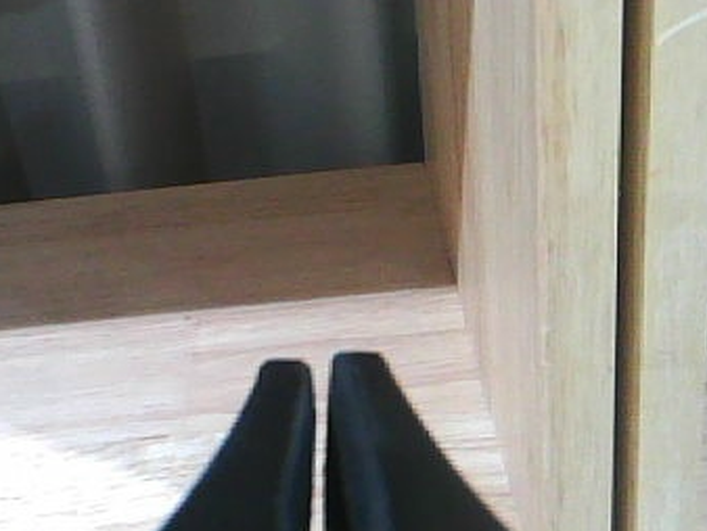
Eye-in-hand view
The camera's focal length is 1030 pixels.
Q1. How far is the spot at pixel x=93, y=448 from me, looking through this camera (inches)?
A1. 14.8in

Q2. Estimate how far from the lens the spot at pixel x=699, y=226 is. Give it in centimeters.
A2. 24.3cm

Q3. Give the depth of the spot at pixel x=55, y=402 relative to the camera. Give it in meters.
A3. 0.402m

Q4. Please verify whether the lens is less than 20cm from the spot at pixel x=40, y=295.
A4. No

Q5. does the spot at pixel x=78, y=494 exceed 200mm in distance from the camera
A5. Yes

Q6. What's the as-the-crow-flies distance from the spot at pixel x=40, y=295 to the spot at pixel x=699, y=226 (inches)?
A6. 12.6in

